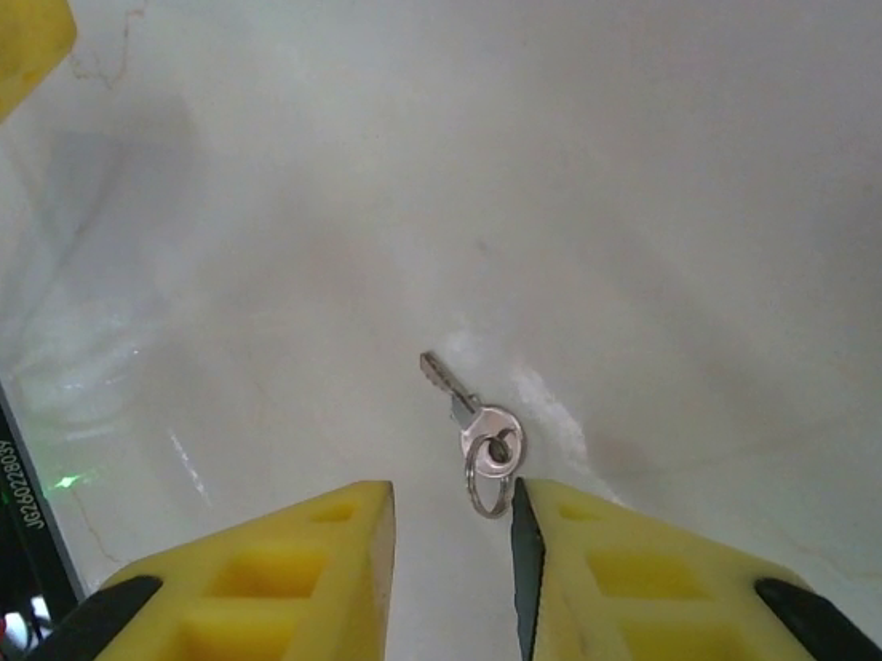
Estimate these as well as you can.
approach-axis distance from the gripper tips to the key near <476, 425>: 0.033 metres
